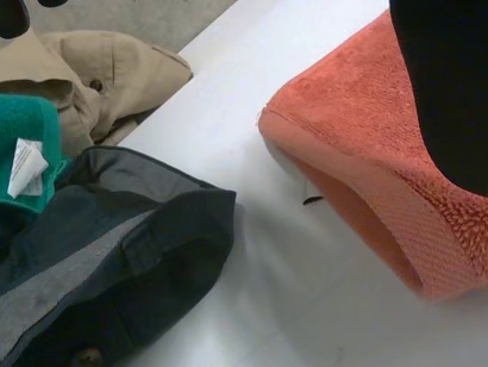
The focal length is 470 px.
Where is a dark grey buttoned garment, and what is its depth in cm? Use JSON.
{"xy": [97, 257], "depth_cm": 18.5}
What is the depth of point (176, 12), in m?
0.680
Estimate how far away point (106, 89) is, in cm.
56.0
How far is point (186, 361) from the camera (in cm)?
21.6
